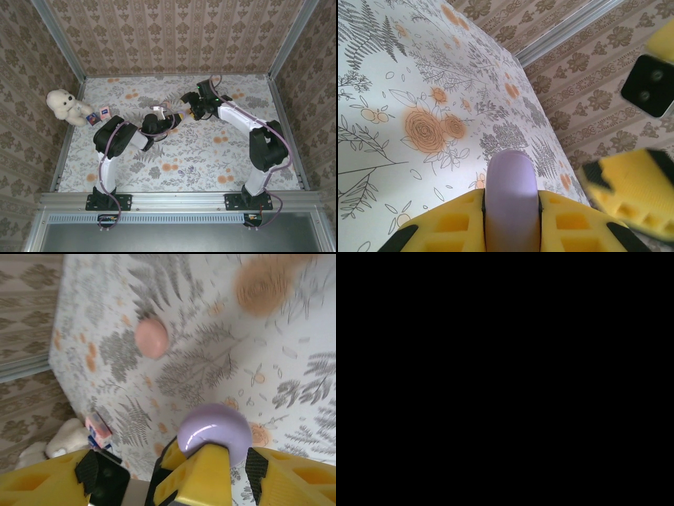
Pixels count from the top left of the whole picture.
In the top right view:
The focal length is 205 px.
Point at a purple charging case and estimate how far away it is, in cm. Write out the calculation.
Pixel: (511, 176)
Edges: (484, 201), (538, 200)
Apparent size = sqrt((538 - 484)^2 + (201 - 200)^2) = 54 px
Actual size: about 1.9 cm
Distance from the camera = focal length * actual size / apparent size = 205 * 1.9 / 54 = 7.2 cm
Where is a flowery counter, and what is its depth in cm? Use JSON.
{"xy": [417, 73], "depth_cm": 20.9}
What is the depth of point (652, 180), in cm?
12.1
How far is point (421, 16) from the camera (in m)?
0.273
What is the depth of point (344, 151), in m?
0.120
